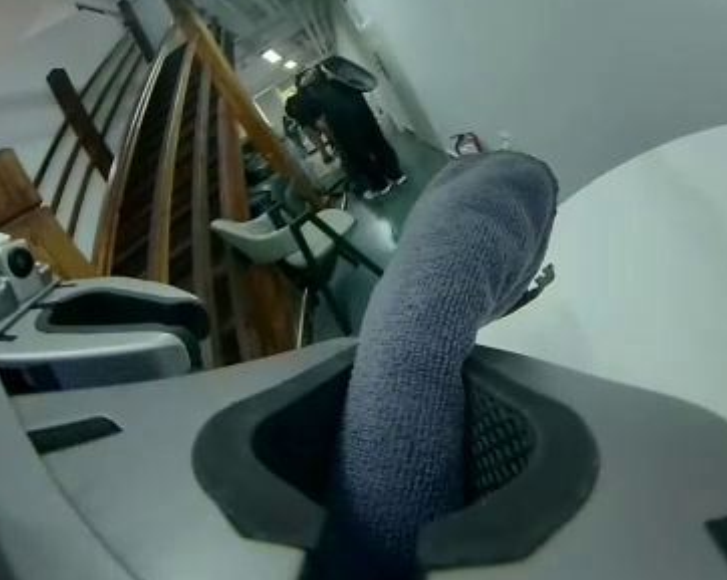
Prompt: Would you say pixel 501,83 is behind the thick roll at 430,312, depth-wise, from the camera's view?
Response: yes

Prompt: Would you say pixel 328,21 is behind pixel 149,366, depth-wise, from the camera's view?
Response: yes

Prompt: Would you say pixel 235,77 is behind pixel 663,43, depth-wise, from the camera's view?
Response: yes

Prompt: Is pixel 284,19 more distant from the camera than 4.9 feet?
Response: yes

